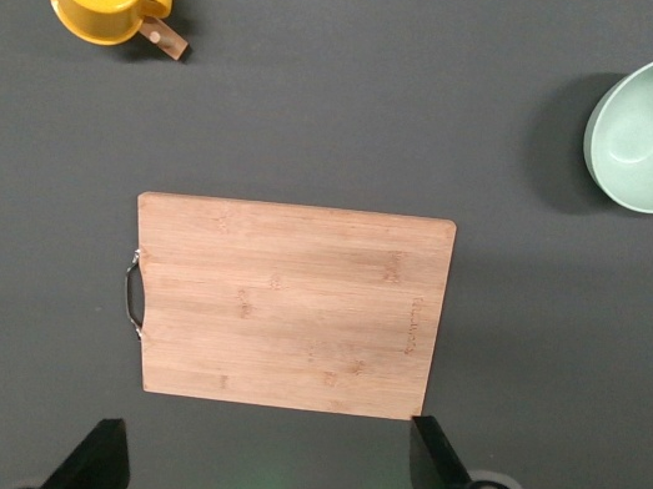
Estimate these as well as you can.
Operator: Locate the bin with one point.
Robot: No bin visible
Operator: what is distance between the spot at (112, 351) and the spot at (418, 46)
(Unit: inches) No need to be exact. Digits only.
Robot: 19
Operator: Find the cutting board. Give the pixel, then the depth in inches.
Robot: (291, 305), 21 inches
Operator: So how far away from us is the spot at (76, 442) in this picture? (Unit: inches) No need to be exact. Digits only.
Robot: 23
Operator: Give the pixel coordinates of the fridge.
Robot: No fridge in view
